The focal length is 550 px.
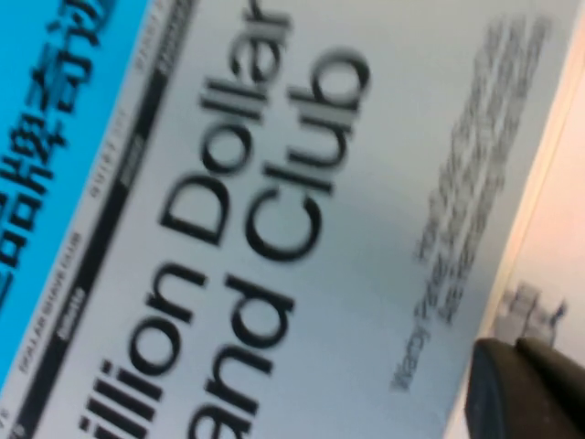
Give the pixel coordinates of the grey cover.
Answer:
[274, 228]

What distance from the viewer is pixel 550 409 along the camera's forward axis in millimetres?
86

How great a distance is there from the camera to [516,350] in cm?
10.8

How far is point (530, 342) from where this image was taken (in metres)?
0.114

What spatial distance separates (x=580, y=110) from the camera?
132 mm

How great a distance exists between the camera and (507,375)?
9.7 cm

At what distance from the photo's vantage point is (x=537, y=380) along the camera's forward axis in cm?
9.5
